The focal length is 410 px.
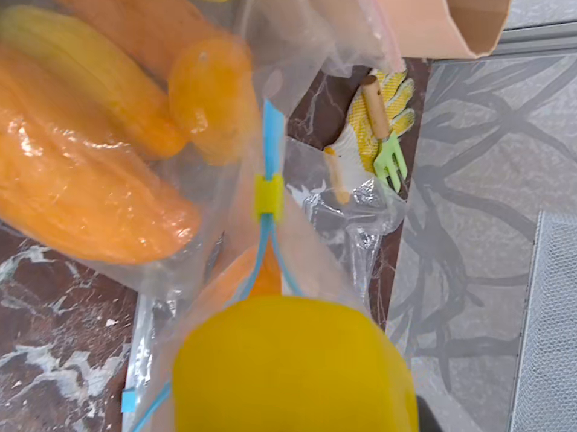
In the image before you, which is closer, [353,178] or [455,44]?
[455,44]

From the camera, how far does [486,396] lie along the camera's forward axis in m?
0.61

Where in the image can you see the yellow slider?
(267, 198)

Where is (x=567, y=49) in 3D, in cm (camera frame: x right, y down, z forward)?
(43.1, -24.2, 58.1)

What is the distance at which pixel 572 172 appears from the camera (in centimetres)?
57.2

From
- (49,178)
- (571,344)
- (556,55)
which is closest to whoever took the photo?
(49,178)

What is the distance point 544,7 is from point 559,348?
457 mm

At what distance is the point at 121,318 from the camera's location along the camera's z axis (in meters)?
0.32

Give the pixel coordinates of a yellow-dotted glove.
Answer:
[393,102]

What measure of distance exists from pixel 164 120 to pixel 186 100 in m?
0.03

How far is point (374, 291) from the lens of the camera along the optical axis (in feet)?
1.99

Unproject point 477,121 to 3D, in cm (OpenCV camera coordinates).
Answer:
(32.7, -15.3, 66.9)

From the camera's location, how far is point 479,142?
0.66 m

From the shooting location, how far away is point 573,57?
581 millimetres

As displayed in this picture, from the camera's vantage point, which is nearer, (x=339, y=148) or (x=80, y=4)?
(x=80, y=4)

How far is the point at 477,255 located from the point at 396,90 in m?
0.29

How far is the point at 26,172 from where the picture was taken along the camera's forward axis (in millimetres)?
200

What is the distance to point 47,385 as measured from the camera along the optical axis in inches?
11.30

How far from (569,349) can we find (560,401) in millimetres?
66
